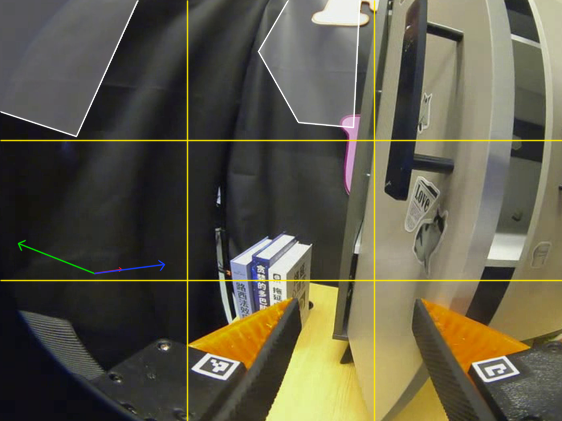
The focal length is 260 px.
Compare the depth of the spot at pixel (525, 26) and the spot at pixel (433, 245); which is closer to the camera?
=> Of the spot at pixel (525, 26) and the spot at pixel (433, 245), the lower depth value goes to the spot at pixel (433, 245).
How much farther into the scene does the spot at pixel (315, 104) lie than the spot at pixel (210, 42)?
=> With the spot at pixel (210, 42) set to zero depth, the spot at pixel (315, 104) sits at 0.178 meters.
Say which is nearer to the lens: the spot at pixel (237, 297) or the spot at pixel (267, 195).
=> When the spot at pixel (237, 297) and the spot at pixel (267, 195) are compared by distance to the camera, the closer is the spot at pixel (237, 297).
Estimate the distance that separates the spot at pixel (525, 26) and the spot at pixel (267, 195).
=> The distance separating the spot at pixel (525, 26) and the spot at pixel (267, 195) is roughly 0.915 meters.
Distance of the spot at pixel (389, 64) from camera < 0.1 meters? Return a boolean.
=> false
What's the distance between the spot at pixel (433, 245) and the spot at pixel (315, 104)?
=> Measured point to point, the spot at pixel (433, 245) and the spot at pixel (315, 104) are 0.676 meters apart.
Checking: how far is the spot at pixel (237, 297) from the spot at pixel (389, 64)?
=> The vector from the spot at pixel (237, 297) to the spot at pixel (389, 64) has a length of 0.506 meters.
